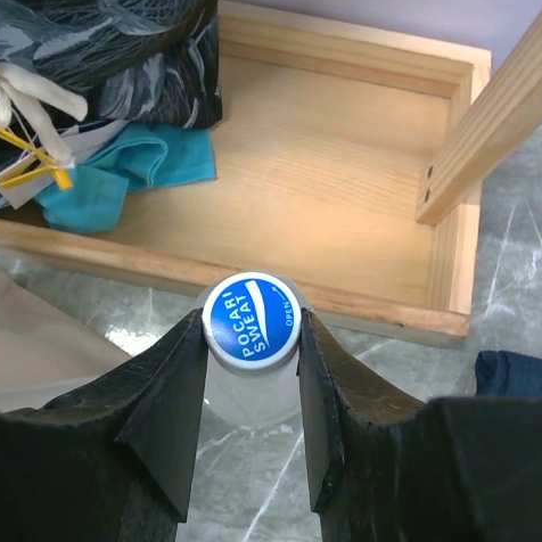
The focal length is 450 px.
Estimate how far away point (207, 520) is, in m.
0.310
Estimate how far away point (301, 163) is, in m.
0.380
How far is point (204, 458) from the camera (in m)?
0.321
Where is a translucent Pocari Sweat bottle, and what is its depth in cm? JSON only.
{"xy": [251, 319], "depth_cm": 12.8}
